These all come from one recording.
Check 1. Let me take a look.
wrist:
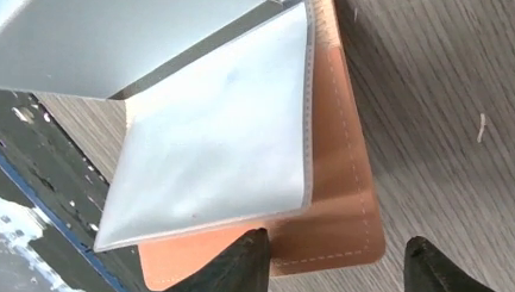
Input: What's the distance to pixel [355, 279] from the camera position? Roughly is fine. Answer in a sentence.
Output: The depth is 21 cm.
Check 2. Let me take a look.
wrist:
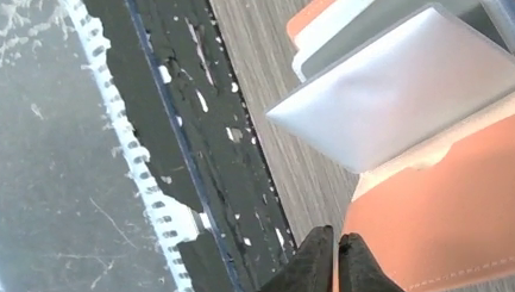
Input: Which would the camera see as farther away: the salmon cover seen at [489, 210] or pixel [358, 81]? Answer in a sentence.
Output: That would be pixel [358, 81].
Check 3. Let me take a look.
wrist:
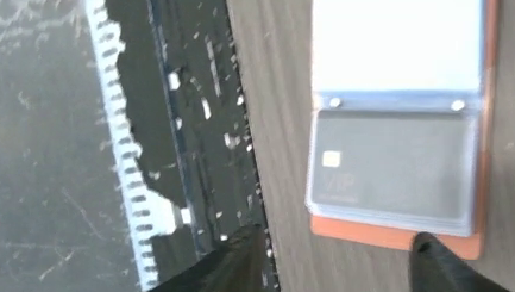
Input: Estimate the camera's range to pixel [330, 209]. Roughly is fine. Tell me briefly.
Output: Approximately 29 cm.
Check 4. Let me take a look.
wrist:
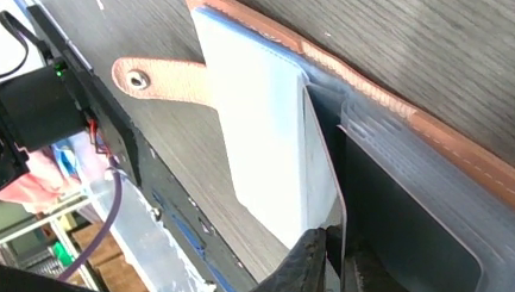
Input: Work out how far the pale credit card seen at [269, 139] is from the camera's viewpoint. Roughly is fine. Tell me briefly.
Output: Somewhere near 18 cm.
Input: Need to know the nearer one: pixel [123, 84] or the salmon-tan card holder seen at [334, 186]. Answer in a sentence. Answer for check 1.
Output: The nearer one is the salmon-tan card holder seen at [334, 186].
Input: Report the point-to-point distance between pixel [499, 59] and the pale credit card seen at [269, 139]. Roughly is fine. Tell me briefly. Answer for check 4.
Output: Roughly 9 cm.
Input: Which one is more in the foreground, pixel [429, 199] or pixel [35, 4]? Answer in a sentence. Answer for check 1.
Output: That would be pixel [35, 4].
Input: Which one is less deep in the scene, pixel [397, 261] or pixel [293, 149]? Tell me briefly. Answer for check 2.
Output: Pixel [397, 261], by the look of it.
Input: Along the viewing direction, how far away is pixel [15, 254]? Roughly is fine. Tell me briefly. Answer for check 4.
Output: 424 cm, roughly.
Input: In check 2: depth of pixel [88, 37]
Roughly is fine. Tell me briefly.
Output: 37 cm or so.
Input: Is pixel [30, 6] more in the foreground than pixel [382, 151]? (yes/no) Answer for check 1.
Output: yes
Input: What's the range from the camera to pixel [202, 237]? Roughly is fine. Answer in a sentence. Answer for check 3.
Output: That's 37 cm.
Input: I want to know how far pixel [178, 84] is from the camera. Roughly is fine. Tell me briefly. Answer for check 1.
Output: Around 17 cm.
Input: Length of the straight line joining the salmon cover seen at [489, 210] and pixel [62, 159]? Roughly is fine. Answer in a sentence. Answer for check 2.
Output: I get 37 cm.
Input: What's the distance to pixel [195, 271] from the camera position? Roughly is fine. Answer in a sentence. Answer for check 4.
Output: It's about 45 cm away.
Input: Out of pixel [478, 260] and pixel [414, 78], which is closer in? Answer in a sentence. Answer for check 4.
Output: It's pixel [478, 260].
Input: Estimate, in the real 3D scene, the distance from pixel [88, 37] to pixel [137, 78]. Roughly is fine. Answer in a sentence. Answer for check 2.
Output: It comes to 5 cm.
